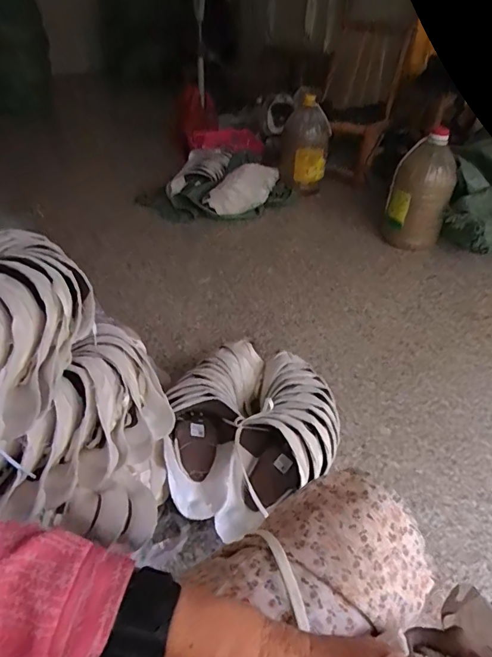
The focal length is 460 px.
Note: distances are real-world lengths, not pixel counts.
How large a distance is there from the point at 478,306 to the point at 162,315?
3.094ft

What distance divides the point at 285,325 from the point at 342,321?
0.166 metres

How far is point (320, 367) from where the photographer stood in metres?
1.127

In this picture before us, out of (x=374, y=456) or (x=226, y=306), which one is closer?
(x=374, y=456)

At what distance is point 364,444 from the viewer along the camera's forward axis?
38.64 inches

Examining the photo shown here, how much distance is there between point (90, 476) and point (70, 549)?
37.7 centimetres

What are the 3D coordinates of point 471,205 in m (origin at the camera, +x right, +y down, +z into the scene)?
(0.737, -0.402, 1.504)

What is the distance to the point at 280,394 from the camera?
89.2 centimetres

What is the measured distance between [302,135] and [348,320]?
86.8 cm

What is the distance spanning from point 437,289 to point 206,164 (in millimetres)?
962

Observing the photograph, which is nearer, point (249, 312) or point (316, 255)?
point (249, 312)

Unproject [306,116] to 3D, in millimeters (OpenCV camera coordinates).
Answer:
(226, -792, 1720)

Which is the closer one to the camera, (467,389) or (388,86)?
(467,389)

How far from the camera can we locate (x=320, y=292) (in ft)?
4.485

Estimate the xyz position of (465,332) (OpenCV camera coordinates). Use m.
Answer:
(0.615, 0.013, 1.288)

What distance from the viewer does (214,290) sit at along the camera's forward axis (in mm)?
1314

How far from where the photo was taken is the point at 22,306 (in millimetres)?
495

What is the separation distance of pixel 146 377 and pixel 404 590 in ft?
1.613

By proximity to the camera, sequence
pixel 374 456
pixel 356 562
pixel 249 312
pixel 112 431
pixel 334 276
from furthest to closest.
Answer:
pixel 334 276, pixel 249 312, pixel 374 456, pixel 112 431, pixel 356 562

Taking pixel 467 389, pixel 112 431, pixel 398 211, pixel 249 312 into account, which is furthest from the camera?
pixel 398 211

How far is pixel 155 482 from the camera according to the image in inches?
27.62

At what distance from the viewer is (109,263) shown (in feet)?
4.101

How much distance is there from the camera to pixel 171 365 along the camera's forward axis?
3.625 feet
